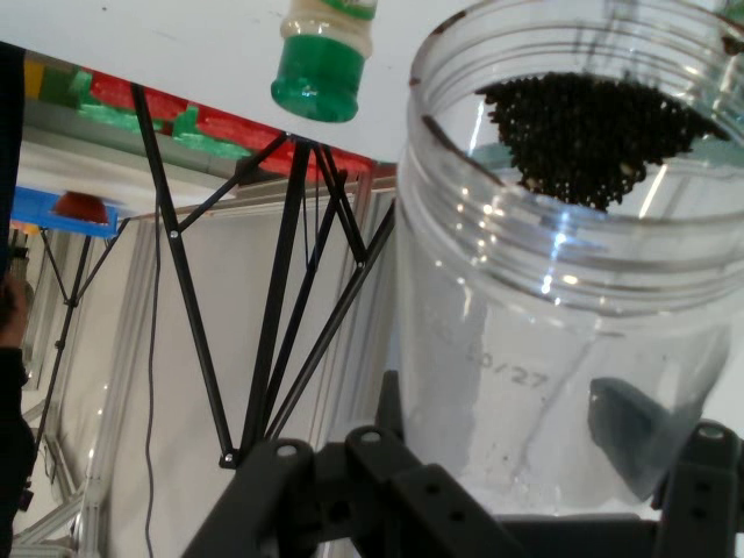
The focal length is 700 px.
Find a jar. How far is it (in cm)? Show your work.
Position in the image: (327, 35)
Edge pixels: (283, 50), (364, 63)
Span in pixels = √((364 − 283)² + (63 − 50)²) = 82 px
Physical span ≈ 3.2 cm
Distance = focal length × physical span ÷ span in pixels = 700 × 3.2 ÷ 82 = 27.3 cm
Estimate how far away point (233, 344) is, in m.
1.673
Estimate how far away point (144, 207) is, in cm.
175.4
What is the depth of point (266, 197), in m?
1.490
